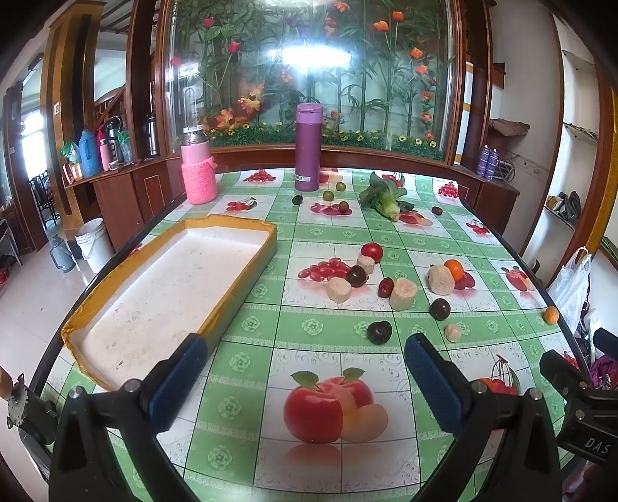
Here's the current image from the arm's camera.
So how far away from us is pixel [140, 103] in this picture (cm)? 101 centimetres
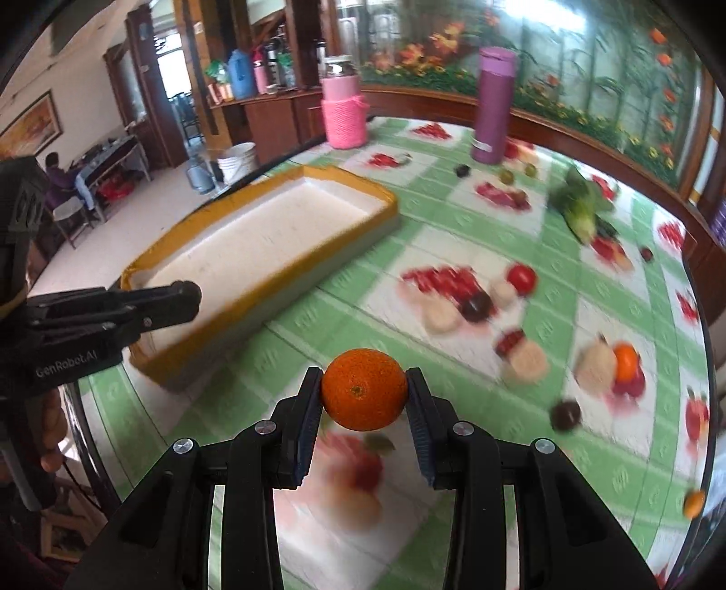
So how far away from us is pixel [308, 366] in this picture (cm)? 21 centimetres
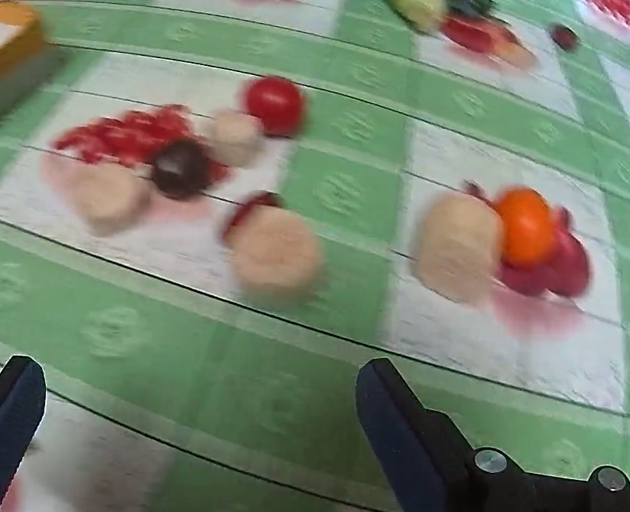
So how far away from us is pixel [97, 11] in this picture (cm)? 29 centimetres
